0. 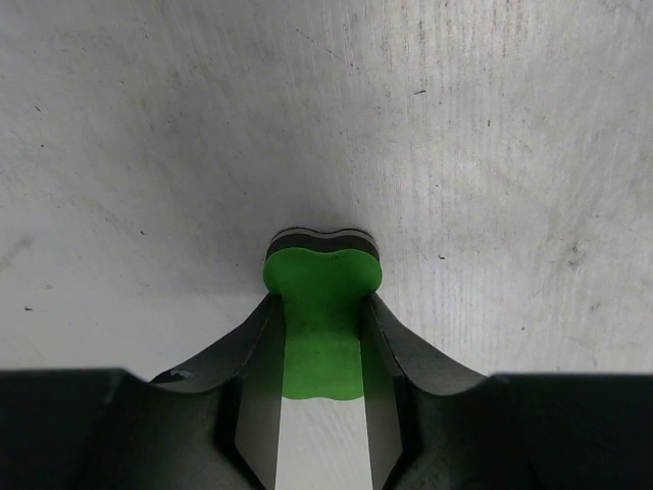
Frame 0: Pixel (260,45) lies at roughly 10.9 centimeters from the camera.
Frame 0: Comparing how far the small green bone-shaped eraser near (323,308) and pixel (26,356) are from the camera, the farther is pixel (26,356).
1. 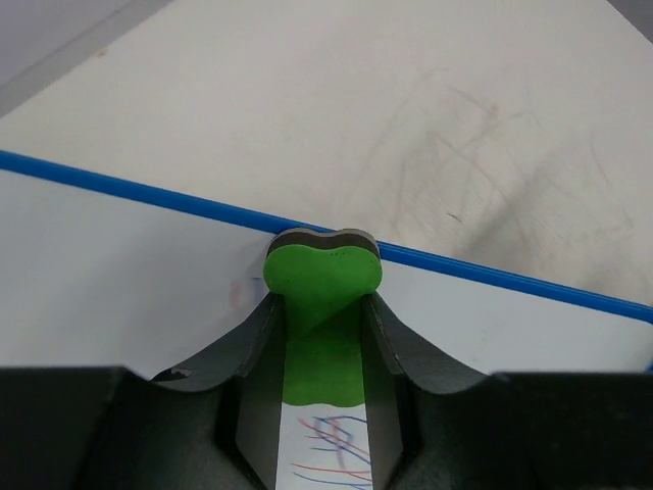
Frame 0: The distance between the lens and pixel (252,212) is 13.6 centimeters.
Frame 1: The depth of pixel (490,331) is 16.0 centimeters.
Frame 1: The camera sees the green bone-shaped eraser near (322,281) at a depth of 12.9 centimeters.
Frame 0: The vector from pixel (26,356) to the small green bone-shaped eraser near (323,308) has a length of 13.9 centimeters.
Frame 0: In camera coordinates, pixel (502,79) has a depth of 11.4 centimeters.
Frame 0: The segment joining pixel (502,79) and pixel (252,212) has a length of 8.7 centimeters.
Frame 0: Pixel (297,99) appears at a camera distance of 11.7 centimeters.
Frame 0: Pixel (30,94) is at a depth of 11.5 centimeters.
